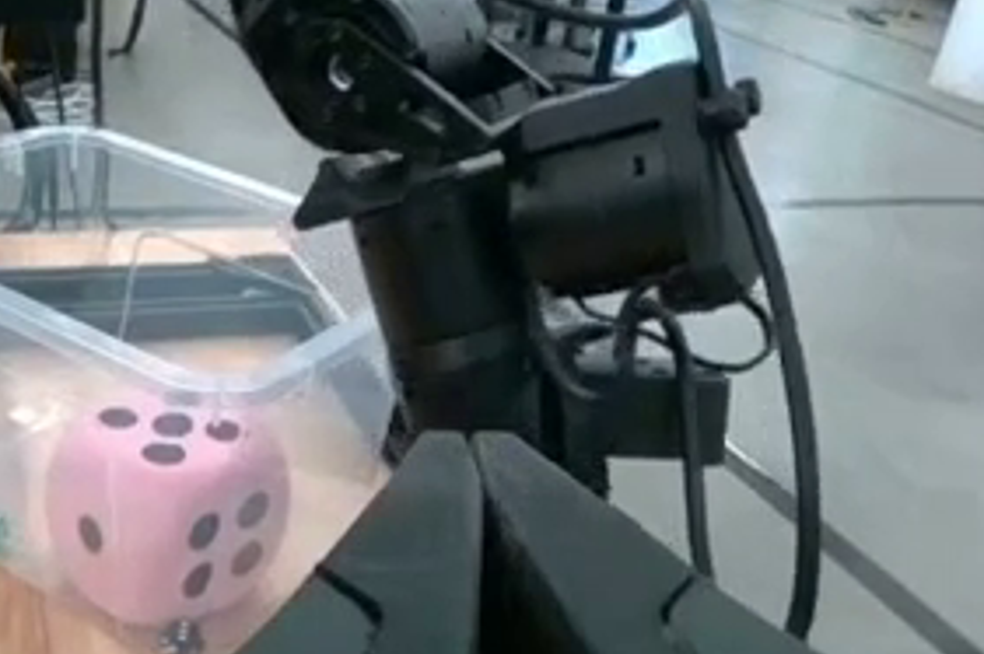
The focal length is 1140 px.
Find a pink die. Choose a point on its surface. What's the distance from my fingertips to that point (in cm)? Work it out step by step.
Where the fingertips would meet: at (472, 476), depth: about 10.9 cm
Pink die: at (169, 473), depth: about 44.3 cm
Ahead = object depth - fingertip depth = 44.3 - 10.9 = 33.4 cm
Right of the fingertips: about -8.6 cm
Down from the fingertips: about 5.6 cm
Distance = sqrt(ahead^2 + right^2 + down^2) = sqrt(33.4^2 + (-8.6)^2 + 5.6^2) = 34.9 cm
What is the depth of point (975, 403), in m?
2.792
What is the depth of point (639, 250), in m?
0.355
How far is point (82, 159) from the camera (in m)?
0.621
